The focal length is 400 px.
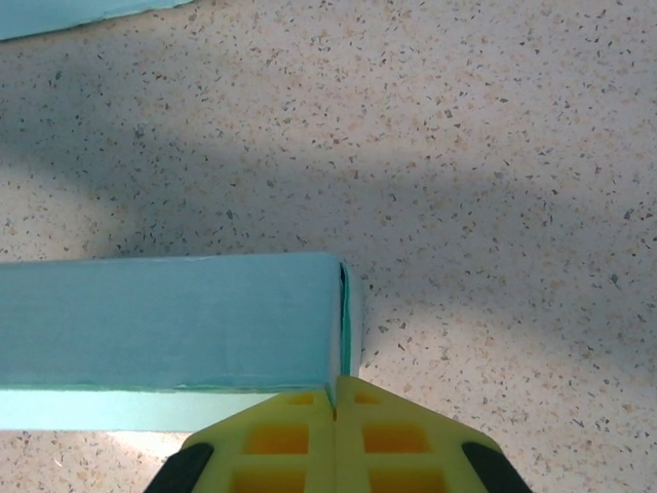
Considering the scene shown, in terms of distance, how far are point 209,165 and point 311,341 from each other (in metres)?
0.158

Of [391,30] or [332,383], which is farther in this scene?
[391,30]

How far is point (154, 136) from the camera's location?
22.0cm

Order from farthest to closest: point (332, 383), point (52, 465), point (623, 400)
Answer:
1. point (52, 465)
2. point (623, 400)
3. point (332, 383)

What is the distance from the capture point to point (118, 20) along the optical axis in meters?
0.232

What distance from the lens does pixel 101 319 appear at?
0.092 meters

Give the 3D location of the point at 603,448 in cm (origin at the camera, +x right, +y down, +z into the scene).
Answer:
(12.2, 8.9, 17.8)

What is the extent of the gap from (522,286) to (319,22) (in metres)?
0.174

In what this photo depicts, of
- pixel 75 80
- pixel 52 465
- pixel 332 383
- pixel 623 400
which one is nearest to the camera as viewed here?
pixel 332 383

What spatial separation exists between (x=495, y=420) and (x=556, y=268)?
77 millimetres

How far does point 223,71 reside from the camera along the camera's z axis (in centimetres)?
22.1

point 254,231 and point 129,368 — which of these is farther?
point 254,231

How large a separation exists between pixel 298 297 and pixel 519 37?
0.197 meters

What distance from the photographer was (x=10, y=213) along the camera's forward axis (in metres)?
0.224

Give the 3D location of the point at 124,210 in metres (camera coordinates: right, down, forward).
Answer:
(-0.111, -0.022, 0.217)

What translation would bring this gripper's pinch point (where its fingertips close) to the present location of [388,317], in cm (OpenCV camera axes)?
(2.7, -0.2, 10.2)

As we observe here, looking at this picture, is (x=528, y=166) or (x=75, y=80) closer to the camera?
(x=528, y=166)

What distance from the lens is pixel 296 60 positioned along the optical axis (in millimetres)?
217

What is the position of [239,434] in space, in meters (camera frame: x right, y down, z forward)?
(-0.015, 0.031, 0.066)

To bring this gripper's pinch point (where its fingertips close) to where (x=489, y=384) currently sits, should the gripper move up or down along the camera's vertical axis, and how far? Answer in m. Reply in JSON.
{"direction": "down", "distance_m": 0.028}

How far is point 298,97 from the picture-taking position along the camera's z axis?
214 mm

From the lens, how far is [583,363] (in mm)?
183

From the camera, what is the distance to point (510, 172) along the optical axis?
0.648 feet

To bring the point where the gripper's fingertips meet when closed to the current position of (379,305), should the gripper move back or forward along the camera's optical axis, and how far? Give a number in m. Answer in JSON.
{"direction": "forward", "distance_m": 0.103}

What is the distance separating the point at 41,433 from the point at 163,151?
0.159m

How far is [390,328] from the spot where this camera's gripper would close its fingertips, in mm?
105
